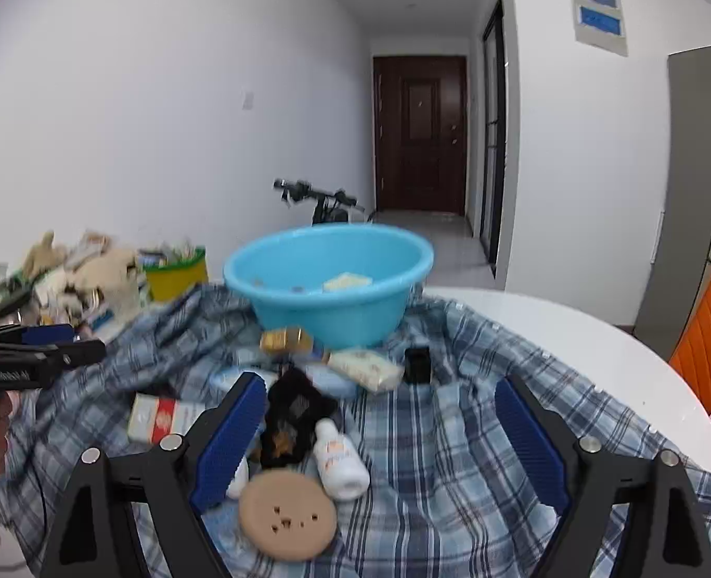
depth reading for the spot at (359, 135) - 3.11 metres
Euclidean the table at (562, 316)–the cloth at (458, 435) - 0.36 metres
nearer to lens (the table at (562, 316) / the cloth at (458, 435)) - The cloth
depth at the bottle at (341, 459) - 0.24 metres
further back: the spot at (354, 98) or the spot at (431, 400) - The spot at (354, 98)
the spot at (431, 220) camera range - 3.87 metres
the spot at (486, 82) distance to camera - 2.35 metres
